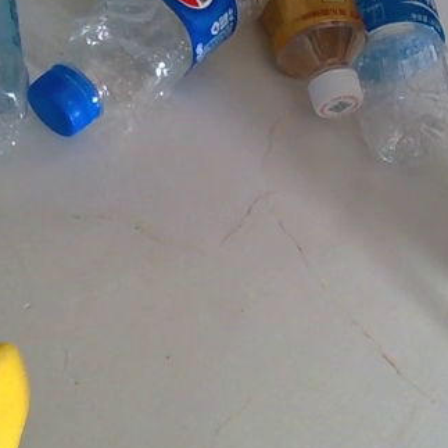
Would the claim 'the blue-labelled bottle @ (161,29) sits to the left of the tea bottle @ (314,2) from the camera's view' be accurate? yes
To push the tea bottle @ (314,2) toward the blue-labelled bottle @ (161,29), which side of the tea bottle @ (314,2) does my hand go on, left or right, from the camera's view? right
Suppose you stand behind the camera facing the same way. Which shoulder, left or right, is the small blue bottle @ (405,71) farther from? left
If the photo were rotated 90 degrees clockwise, which would be further left: the tea bottle @ (314,2) or the small blue bottle @ (405,71)? the small blue bottle
In a Cartesian frame with y pointing up over the image, would subtracting the y of the small blue bottle @ (405,71) from the y of the tea bottle @ (314,2) give a positive or negative number? positive
